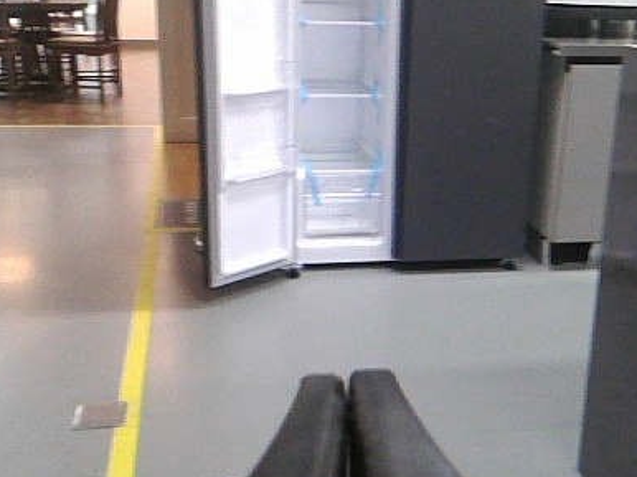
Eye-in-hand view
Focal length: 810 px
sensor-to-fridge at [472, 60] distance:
2.70 metres
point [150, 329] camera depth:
2.40 metres
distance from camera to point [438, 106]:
2.73 metres
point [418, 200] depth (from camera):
2.82 metres
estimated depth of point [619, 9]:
3.22 metres
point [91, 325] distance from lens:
2.43 metres
